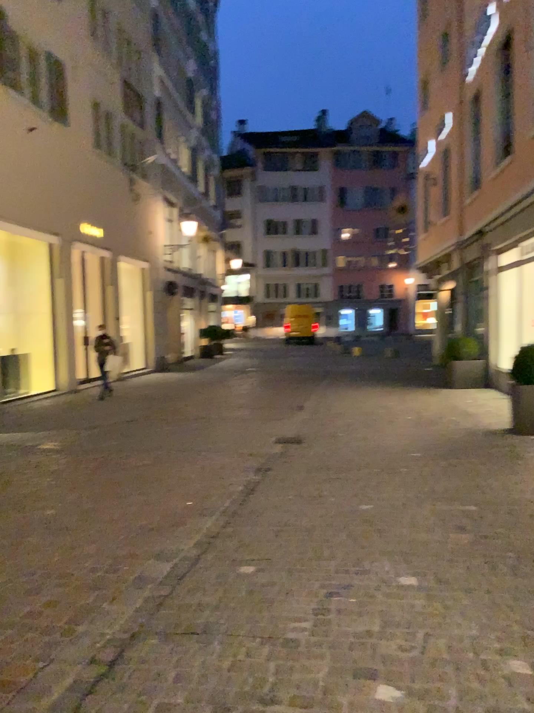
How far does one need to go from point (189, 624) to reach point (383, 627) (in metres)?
0.88

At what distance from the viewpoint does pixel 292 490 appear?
4.86 meters

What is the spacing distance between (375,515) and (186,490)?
5.44 feet

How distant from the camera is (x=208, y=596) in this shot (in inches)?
118

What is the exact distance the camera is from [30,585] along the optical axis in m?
3.16

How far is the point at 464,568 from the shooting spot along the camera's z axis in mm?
3156

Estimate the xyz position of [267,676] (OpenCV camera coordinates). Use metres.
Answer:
(0.00, 1.25, 2.26)

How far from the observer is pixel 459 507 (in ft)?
13.6

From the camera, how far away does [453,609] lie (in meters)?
2.71

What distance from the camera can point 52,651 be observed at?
2.52m

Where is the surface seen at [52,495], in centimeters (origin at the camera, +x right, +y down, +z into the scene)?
(-171, 118, 474)

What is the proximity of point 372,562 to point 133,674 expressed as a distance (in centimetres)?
149

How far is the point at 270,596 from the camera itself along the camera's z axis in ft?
9.74

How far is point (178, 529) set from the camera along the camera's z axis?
4.02 meters

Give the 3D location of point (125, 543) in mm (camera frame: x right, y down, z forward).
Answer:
(-898, 1239, 3760)
